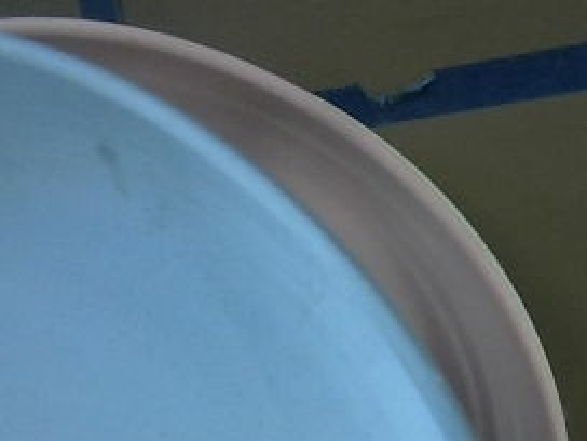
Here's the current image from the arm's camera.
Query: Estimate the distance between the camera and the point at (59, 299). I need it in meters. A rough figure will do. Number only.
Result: 0.19
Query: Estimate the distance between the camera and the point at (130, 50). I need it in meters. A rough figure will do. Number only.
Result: 0.22
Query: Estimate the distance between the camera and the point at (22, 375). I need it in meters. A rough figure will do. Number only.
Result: 0.20
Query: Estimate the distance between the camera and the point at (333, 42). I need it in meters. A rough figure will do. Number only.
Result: 0.22
